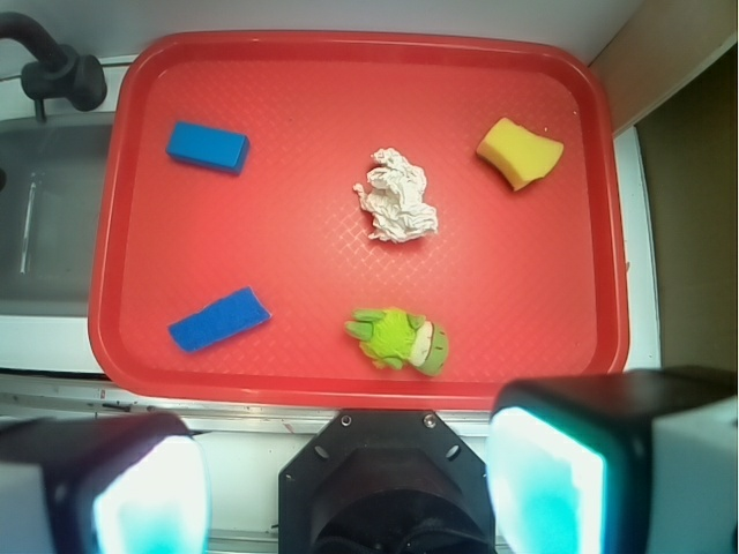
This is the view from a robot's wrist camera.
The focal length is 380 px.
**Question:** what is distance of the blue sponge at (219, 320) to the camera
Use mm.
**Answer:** Around 274 millimetres.

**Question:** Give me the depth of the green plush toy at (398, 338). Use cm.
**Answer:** The green plush toy at (398, 338) sits about 26.0 centimetres away.

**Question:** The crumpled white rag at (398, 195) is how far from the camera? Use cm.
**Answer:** 27.7 centimetres, roughly.

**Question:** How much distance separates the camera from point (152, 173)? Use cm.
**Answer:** That's 30.1 centimetres.

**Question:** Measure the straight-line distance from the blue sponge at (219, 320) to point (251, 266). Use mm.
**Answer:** Best guess: 47 millimetres.

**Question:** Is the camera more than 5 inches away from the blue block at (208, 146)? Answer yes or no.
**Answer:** Yes.

